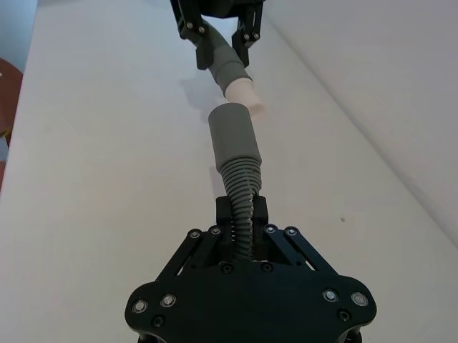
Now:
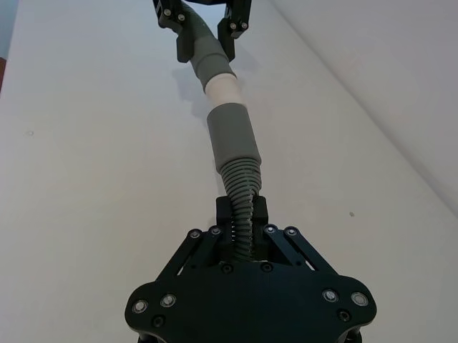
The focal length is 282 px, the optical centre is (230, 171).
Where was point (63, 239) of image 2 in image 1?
[81, 226]
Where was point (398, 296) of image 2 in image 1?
[388, 292]
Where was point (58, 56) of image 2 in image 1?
[75, 59]
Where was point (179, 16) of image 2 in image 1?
[200, 29]
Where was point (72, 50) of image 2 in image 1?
[89, 54]
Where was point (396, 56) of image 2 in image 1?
[389, 75]
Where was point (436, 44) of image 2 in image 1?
[425, 67]
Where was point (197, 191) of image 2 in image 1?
[205, 189]
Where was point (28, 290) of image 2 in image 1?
[49, 271]
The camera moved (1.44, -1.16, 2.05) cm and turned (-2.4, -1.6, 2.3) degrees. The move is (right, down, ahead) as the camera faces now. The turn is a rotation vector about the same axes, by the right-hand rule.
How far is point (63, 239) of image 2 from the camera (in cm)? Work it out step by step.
In image 1: (81, 226)
Lens distortion: small
Without the rotation = (81, 226) rotated by (2.4, 1.6, -2.3) degrees = (94, 219)
Shift in x = 94 − 63 = 31 px
Pixels from centre = 94 − 230 = -136 px
Depth = (focal length × move right − pixels from centre × move ahead) ÷ shift = (282 × 1.44 − (-136) × 2.05) ÷ 31 = (406.08 − (-278.8)) ÷ 31 = 684.88 ÷ 31 = 22.1 cm
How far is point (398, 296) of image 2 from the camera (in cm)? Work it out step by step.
In image 1: (388, 292)
Lens distortion: small
Without the rotation = (388, 292) rotated by (2.4, 1.6, -2.3) degrees = (400, 274)
Shift in y = 274 − 296 = -22 px
Pixels from centre = 274 − 171 = 103 px
Depth = (focal length × move down − pixels from centre × move ahead) ÷ shift = (282 × (-1.16) − 103 × 2.05) ÷ (-22) = (-327.12 − 211.15) ÷ (-22) = -538.27 ÷ (-22) = 24.5 cm
